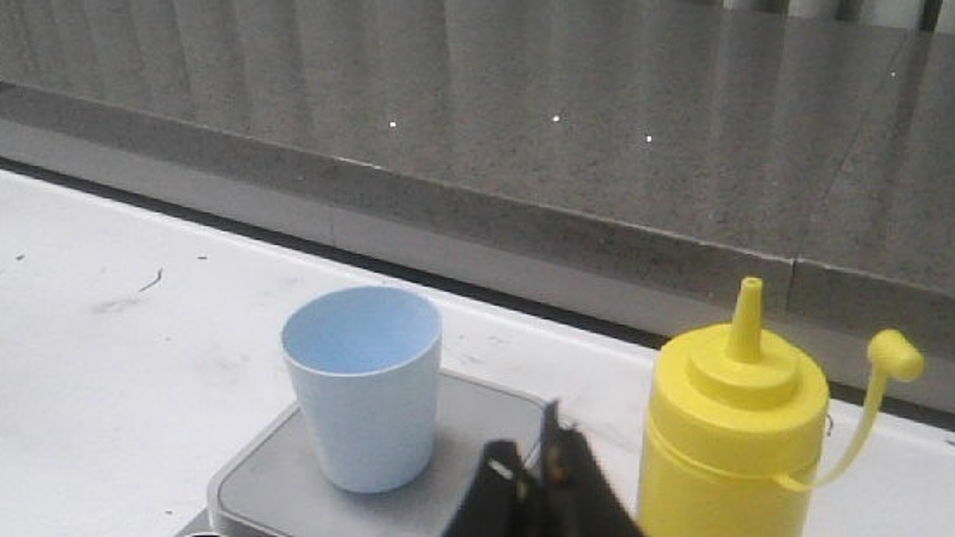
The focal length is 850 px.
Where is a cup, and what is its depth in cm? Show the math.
Location: (363, 346)
Endpoints: (361, 287), (361, 491)
Apparent size = 491 - 287 = 204 px
Physical size ≈ 10.0 cm
Depth = focal length · physical size / apparent size = 850 · 10.0 / 204 = 41.7 cm
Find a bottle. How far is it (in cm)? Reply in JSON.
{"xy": [739, 401], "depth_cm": 28.9}
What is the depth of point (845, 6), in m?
1.08
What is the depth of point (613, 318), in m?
0.61
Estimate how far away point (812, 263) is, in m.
0.52
